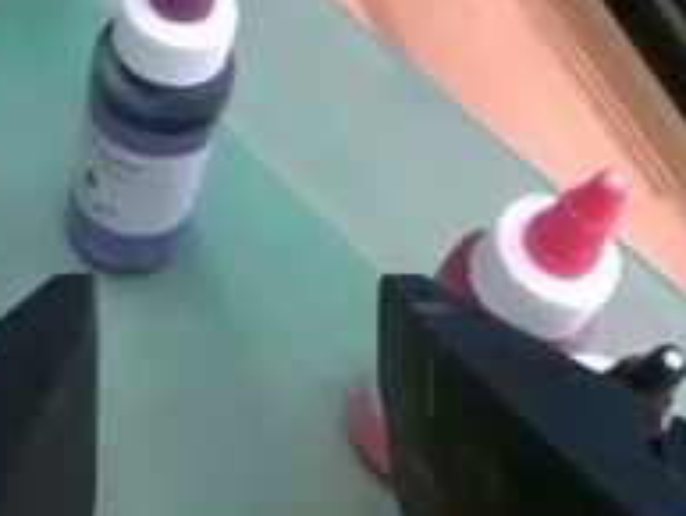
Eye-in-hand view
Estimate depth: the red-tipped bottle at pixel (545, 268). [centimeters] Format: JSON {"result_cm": 24}
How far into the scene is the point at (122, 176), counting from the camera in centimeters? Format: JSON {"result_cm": 28}
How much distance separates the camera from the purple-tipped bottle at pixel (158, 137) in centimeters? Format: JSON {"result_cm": 27}
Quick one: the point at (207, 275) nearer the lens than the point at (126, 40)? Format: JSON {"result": false}
